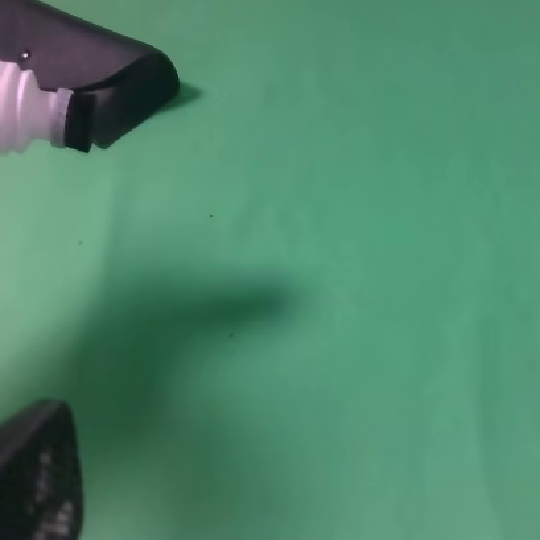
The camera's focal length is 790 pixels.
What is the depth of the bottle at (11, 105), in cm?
33.5
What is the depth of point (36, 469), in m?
0.104
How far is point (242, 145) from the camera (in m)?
0.519
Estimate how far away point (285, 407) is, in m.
0.392
